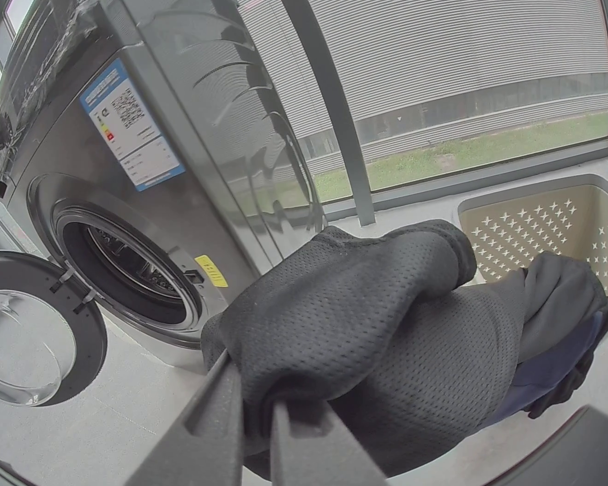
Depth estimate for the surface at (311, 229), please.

~0.488 metres

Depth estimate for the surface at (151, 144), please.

~0.159 metres

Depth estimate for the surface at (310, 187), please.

~0.544 metres

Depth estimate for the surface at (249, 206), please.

~0.256 metres

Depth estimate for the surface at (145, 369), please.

~0.723 metres

